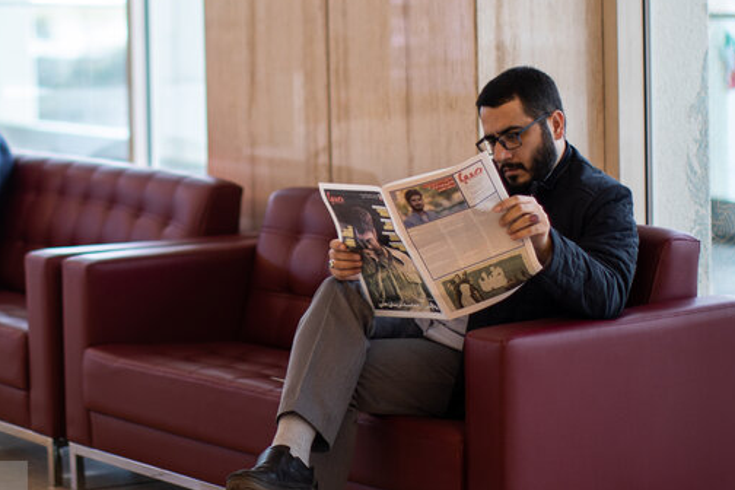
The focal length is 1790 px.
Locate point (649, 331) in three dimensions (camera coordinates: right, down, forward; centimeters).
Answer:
(65, 20, 416)

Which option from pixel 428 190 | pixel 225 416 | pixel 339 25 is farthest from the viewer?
pixel 339 25

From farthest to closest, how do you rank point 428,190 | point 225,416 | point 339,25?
1. point 339,25
2. point 225,416
3. point 428,190

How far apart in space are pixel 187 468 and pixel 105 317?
61cm

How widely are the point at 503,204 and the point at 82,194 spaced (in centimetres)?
273

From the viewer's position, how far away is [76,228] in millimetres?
6208

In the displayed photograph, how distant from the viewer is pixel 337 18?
18.8 feet

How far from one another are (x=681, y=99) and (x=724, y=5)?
0.31m

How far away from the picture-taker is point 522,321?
4.15 m

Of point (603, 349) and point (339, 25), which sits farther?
point (339, 25)

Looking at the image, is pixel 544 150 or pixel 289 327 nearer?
pixel 544 150

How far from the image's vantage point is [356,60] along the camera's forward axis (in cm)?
568

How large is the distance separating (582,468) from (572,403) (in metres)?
0.16

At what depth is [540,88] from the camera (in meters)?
4.24

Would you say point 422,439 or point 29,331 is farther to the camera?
point 29,331

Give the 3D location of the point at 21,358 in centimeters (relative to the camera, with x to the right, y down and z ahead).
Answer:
(-106, 35, 544)

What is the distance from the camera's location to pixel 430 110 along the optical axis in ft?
17.8

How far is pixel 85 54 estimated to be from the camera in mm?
8127

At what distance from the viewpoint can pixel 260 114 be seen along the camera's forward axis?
6.07 meters

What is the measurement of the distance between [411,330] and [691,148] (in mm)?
1377

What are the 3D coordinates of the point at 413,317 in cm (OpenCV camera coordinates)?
(11, 17, 414)

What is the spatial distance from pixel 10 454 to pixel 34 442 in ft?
0.28

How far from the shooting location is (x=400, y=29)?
18.1ft
